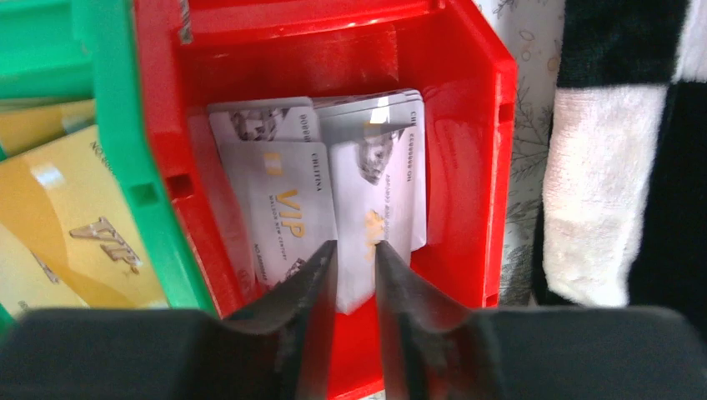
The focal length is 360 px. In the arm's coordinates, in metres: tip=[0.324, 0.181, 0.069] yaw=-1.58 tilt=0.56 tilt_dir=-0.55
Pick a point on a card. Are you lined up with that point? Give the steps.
Card: at (276, 170)
Going straight down, the gripper lands at: (335, 216)
Error right in the picture ~ -0.025 m
Error up in the picture ~ 0.025 m
Picture right, in the arm's axes = (cos(yaw), sin(yaw)) = (cos(-1.58), sin(-1.58)) = (-0.009, -1.000)
Picture up, in the arm's axes = (-sin(yaw), cos(yaw)) = (1.000, -0.009)
Move = error right * picture right + error up * picture up = -0.025 * (-0.009, -1.000) + 0.025 * (1.000, -0.009) = (0.025, 0.025) m
Target = tip + move = (0.324, 0.181) + (0.025, 0.025) = (0.349, 0.206) m
Distance to move = sqrt(0.025**2 + 0.025**2) = 0.035 m
Lined up (within 0.02 m)? 0.035 >= 0.02, so no
